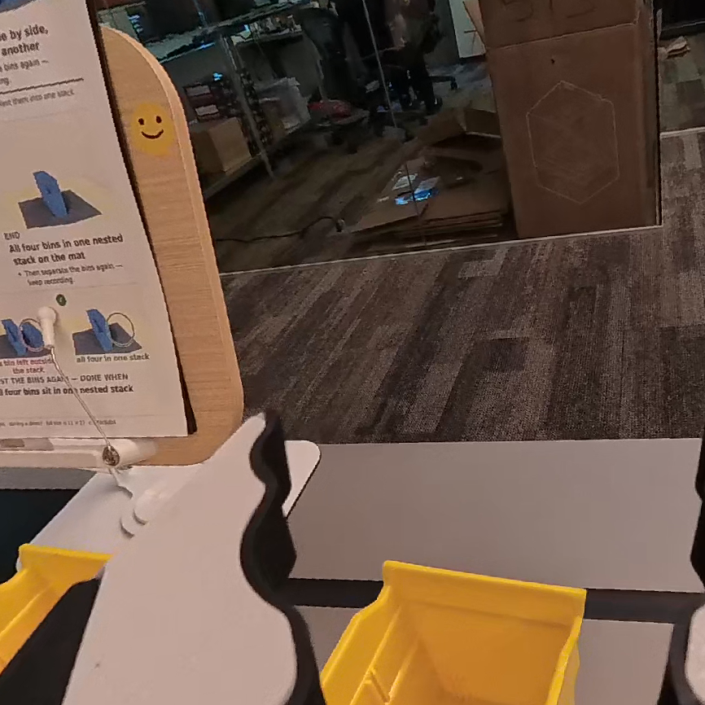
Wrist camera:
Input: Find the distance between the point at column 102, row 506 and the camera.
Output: 2.1 ft
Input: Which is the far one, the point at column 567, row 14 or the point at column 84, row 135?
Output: the point at column 567, row 14
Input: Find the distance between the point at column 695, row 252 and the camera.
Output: 7.5 ft
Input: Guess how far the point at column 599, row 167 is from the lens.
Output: 8.3 ft
